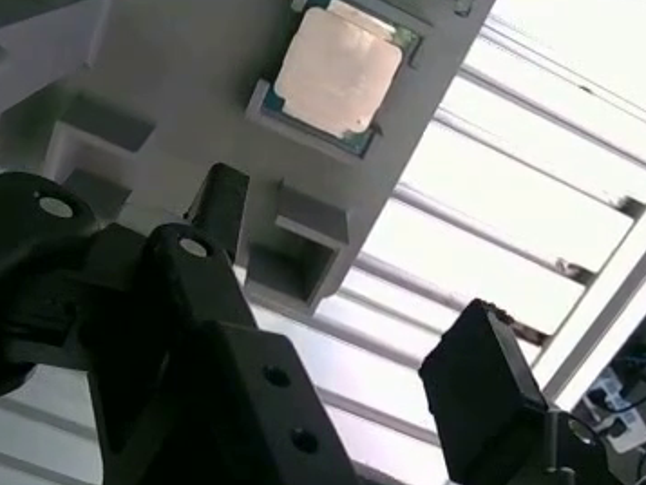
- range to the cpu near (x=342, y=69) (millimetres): 294
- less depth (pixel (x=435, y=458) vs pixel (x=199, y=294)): pixel (x=199, y=294)
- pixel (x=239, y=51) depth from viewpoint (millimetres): 305
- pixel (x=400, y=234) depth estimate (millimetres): 345
